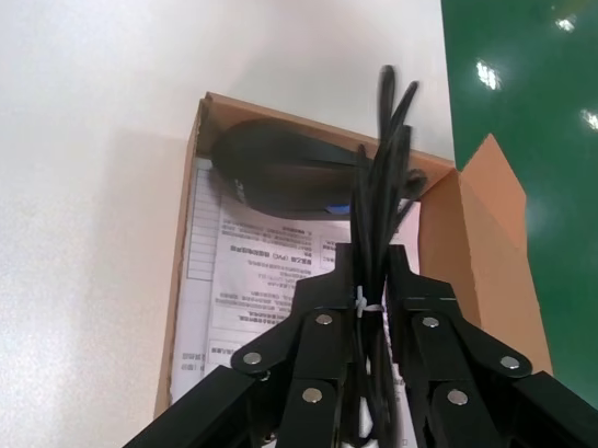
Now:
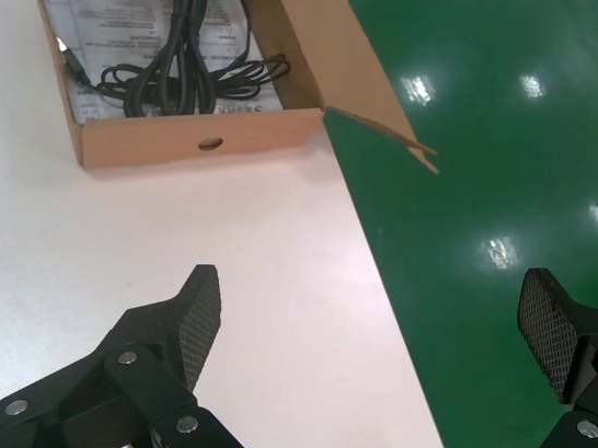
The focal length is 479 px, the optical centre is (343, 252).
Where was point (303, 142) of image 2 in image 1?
out of view
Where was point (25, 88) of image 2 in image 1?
[107, 409]
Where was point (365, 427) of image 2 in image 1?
out of view
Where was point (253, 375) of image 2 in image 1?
out of view
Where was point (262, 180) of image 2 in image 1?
out of view
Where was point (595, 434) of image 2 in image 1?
on the gripper
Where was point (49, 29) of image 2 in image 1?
[168, 350]
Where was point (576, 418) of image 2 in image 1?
on the gripper
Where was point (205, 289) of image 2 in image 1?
on the gripper
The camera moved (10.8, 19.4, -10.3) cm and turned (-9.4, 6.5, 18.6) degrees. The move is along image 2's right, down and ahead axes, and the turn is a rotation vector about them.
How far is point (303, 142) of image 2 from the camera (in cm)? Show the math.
Same point in image 1: out of view, so can't triangulate
Estimated depth ≈ 39.9 cm
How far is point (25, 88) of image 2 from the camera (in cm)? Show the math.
Same point in image 1: (107, 409)
Lens distortion: small
With the camera's turn undone = (107, 409) rotated by (9.4, -6.5, -18.6) degrees = (103, 408)
Parallax in y = 408 − 88 = 320 px
Pixels from centre = 408 − 252 = 156 px
Depth = (focal length × move down − pixels from centre × move ahead) ÷ parallax = (479 × 19.4 − 156 × (-10.3)) ÷ 320 = (9292.6 − (-1606.8)) ÷ 320 = 10899.4 ÷ 320 = 34.1 cm
